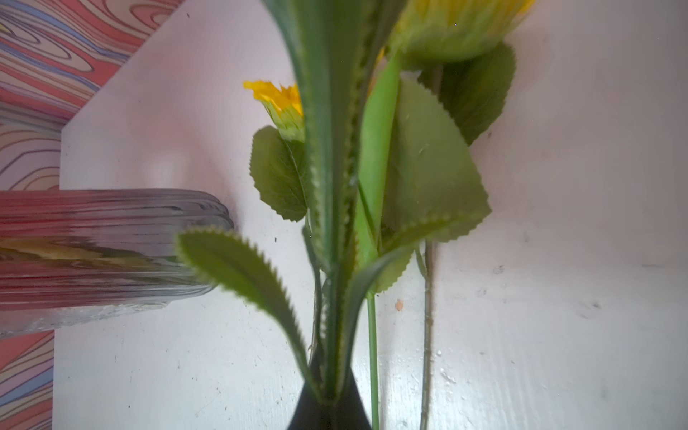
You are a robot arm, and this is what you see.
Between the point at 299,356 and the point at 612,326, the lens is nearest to the point at 299,356.
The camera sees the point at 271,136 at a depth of 191 mm.
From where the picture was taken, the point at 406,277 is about 166 mm away.
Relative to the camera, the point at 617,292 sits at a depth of 116 mm.
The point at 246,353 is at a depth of 239 mm.
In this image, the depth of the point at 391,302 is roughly 170 mm.
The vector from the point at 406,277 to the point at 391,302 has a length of 20 mm.
